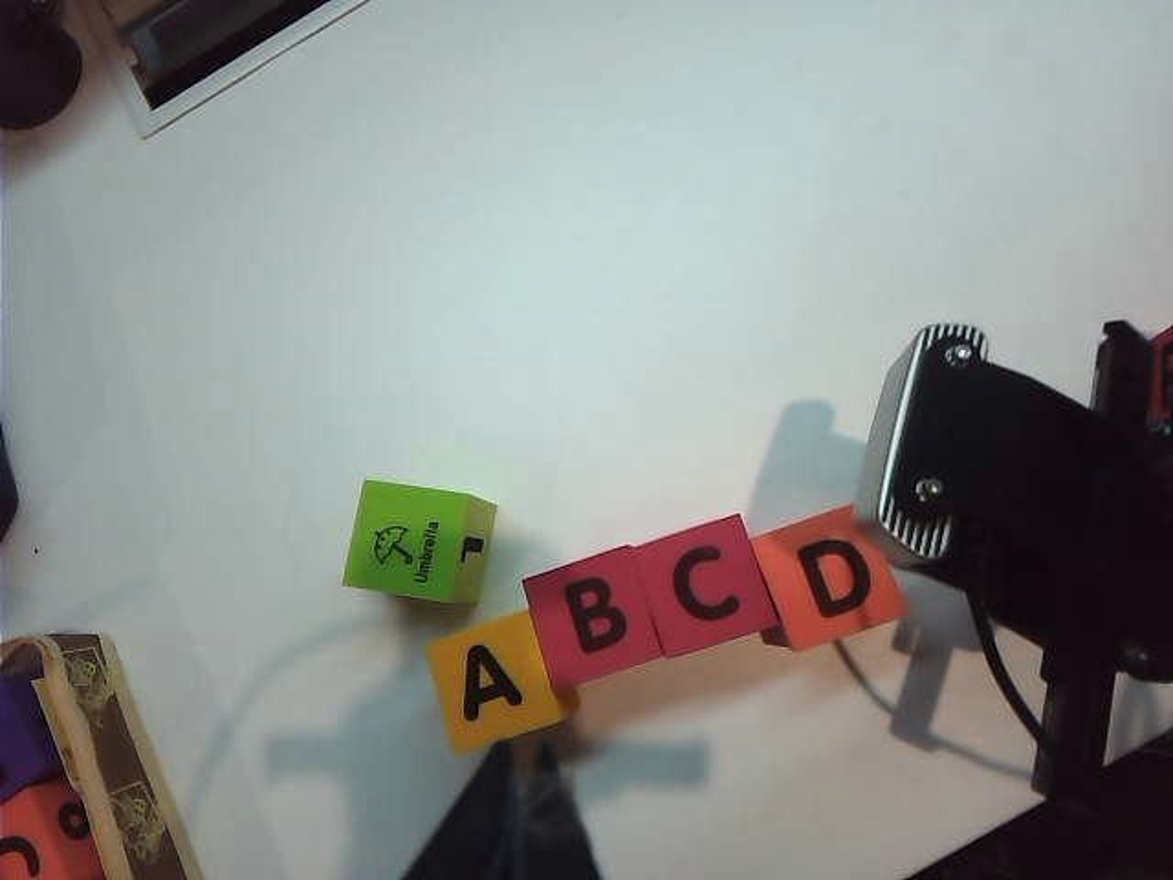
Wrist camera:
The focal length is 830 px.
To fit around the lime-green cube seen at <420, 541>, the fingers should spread 7 cm.
